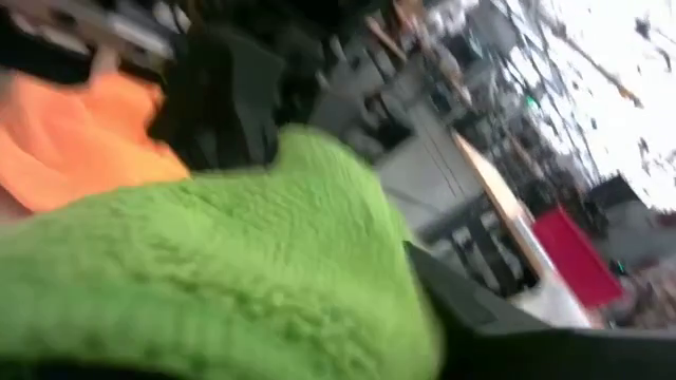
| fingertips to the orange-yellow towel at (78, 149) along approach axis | 0.20 meters. |
